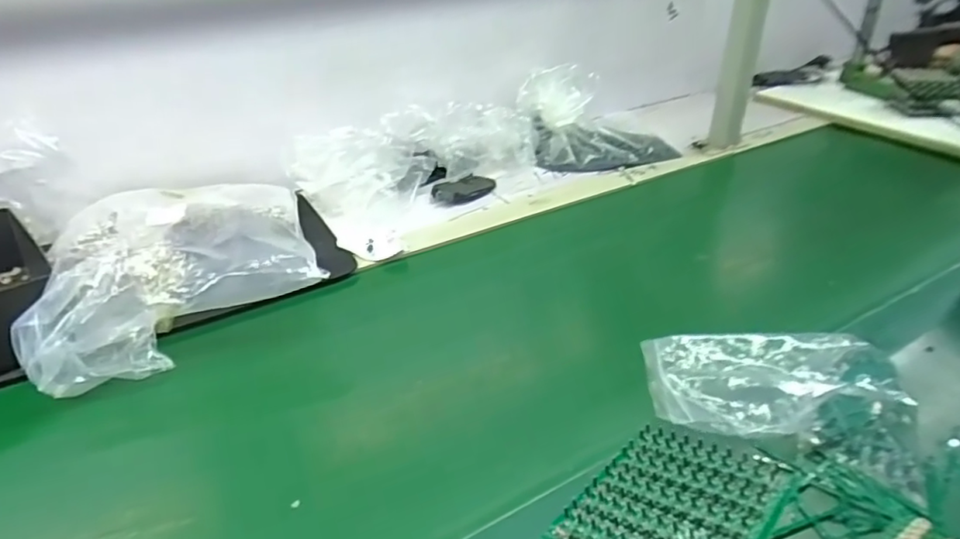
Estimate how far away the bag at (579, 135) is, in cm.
102.8
